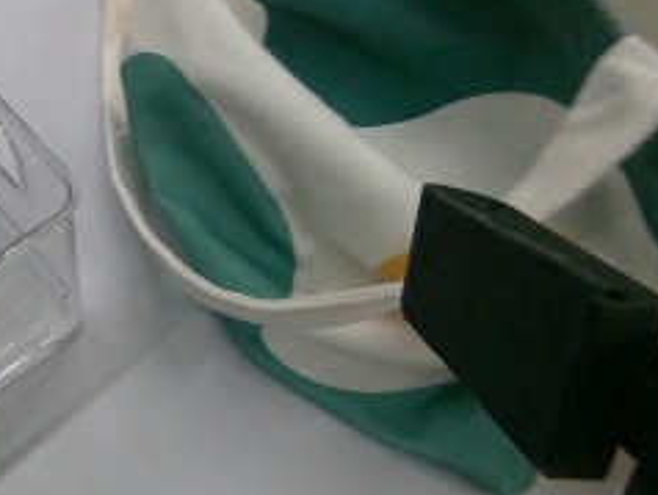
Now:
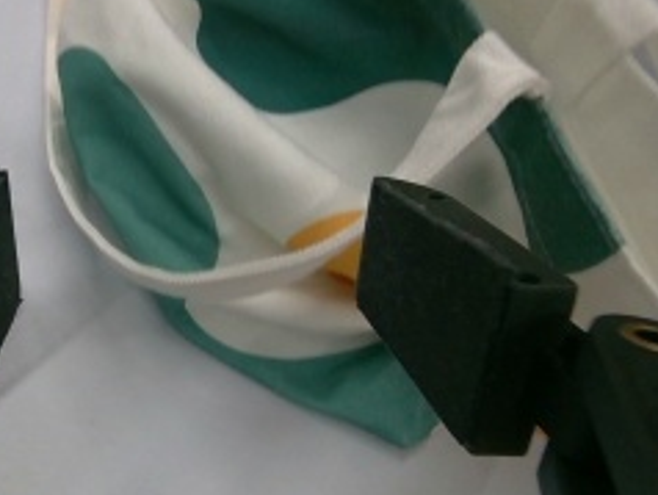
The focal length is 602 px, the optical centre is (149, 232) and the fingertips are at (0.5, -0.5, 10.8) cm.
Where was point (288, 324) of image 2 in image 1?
[374, 356]
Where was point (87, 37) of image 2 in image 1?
[155, 42]
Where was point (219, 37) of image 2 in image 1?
[290, 45]
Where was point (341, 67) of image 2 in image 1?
[426, 78]
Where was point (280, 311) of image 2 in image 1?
[369, 342]
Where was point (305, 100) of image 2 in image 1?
[384, 113]
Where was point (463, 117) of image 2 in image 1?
[604, 130]
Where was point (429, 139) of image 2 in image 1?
[559, 155]
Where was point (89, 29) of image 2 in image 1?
[158, 33]
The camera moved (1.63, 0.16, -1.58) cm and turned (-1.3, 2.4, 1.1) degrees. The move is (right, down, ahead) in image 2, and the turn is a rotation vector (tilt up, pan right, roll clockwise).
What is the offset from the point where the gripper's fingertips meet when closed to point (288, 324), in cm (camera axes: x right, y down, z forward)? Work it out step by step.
Same point in image 1: (374, 356)
Lens distortion: small
With the camera's turn undone = (374, 356) rotated by (1.3, -2.4, -1.1) degrees = (347, 336)
Disparity in x = 347 - 288 = 59 px
Pixels from centre = 347 - 149 = 198 px
Depth = (focal length * move right - pixels from centre * move ahead) / disparity = (602 * 1.63 - 198 * (-1.58)) / 59 = (981.26 - (-312.84)) / 59 = 1294.1 / 59 = 21.9 cm
Right of the camera = (x - centre x) * depth / focal length = (288 - 149) * 21.9 / 602 = 5.1 cm
Down from the camera = (y - centre y) * depth / focal length = (324 - 232) * 21.9 / 602 = 3.3 cm
From the fingertips = (right, down, depth) - fingertips = (5.1, 3.3, 21.9) - (0.5, -0.5, 10.8) = (4.6, 3.8, 11.1) cm
Is that point where the fingertips would close? no
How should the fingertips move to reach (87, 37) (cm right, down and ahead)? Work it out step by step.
Same point in image 1: (155, 42)
Lens distortion: small
With the camera's turn undone = (155, 42) rotated by (1.3, -2.4, -1.1) degrees = (126, 27)
Disparity in x = 126 - 87 = 39 px
Pixels from centre = 126 - 149 = -23 px
Depth = (focal length * move right - pixels from centre * move ahead) / disparity = (602 * 1.63 - (-23) * (-1.58)) / 39 = (981.26 - 36.34) / 39 = 944.92 / 39 = 24.2 cm
Right of the camera = (x - centre x) * depth / focal length = (87 - 149) * 24.2 / 602 = -2.5 cm
Down from the camera = (y - centre y) * depth / focal length = (37 - 232) * 24.2 / 602 = -7.8 cm
From the fingertips = (right, down, depth) - fingertips = (-2.5, -7.8, 24.2) - (0.5, -0.5, 10.8) = (-3.0, -7.3, 13.4) cm
Is that point where the fingertips would close? no
